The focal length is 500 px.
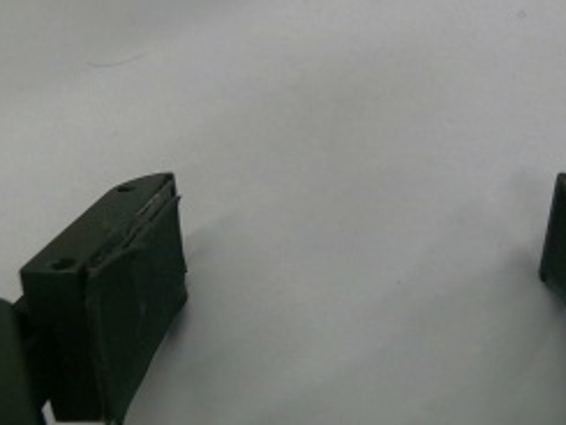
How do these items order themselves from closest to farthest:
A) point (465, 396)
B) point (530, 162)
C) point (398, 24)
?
point (465, 396) → point (530, 162) → point (398, 24)

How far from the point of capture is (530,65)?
0.414 ft

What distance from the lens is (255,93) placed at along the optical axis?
0.425 feet

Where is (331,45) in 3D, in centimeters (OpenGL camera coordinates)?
(1.3, 4.5, -13.5)

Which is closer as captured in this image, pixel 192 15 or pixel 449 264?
pixel 449 264

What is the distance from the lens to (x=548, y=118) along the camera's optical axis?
11.9 cm

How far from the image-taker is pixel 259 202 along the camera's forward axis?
0.115m

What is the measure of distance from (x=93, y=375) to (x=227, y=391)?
0.033 metres

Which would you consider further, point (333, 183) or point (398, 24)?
point (398, 24)

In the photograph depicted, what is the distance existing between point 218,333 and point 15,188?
6.1 centimetres

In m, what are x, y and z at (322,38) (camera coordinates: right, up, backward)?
(0.011, 0.048, -0.136)

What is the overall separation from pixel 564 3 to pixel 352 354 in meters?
0.116

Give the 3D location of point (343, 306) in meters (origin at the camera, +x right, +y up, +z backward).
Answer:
(0.013, -0.019, -0.103)

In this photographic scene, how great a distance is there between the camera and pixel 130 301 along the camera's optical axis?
78mm

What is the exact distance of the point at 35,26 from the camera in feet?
0.479

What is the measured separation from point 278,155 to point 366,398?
0.058 m

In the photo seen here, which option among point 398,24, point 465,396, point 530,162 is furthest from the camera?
point 398,24

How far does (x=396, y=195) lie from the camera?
0.113m

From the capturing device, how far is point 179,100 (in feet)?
0.428

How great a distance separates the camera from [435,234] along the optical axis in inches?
4.25

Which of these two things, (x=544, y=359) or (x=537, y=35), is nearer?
(x=544, y=359)

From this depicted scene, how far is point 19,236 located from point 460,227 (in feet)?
0.321

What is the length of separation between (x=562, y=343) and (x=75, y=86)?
0.427 ft
